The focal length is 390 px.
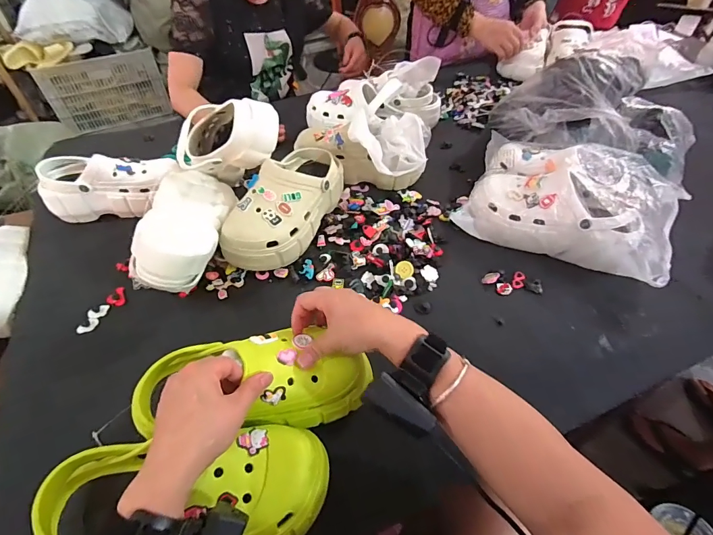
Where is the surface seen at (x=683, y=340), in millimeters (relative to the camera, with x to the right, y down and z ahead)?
(463, 104, 546)

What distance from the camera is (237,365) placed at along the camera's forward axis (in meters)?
0.390

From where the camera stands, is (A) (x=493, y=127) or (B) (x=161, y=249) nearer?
(B) (x=161, y=249)

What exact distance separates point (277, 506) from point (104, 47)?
2.675m

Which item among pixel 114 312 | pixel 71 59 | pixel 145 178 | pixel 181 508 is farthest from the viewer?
pixel 71 59

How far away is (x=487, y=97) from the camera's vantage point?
37.68 inches

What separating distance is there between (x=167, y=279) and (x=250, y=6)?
90.2 cm

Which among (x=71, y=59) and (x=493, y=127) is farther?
(x=71, y=59)

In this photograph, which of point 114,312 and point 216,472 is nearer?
point 216,472

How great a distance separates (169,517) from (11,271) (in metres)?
0.608

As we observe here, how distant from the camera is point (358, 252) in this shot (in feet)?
2.165

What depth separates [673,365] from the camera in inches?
20.62

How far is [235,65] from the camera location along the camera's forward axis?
1079 mm

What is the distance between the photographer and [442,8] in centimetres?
102.0

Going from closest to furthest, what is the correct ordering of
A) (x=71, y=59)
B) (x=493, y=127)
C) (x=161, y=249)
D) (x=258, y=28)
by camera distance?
(x=161, y=249) < (x=493, y=127) < (x=258, y=28) < (x=71, y=59)

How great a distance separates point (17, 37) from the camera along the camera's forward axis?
1974mm

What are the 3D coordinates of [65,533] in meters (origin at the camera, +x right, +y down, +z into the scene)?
(-0.267, 0.244, 0.353)

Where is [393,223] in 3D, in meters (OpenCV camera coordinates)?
(0.067, -0.079, 0.703)

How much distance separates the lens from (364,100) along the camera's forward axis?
0.798 metres

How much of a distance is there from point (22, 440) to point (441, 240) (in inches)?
25.16

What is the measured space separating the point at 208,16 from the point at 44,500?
40.62 inches

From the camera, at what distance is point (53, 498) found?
1.132ft

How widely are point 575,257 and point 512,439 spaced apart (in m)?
0.391
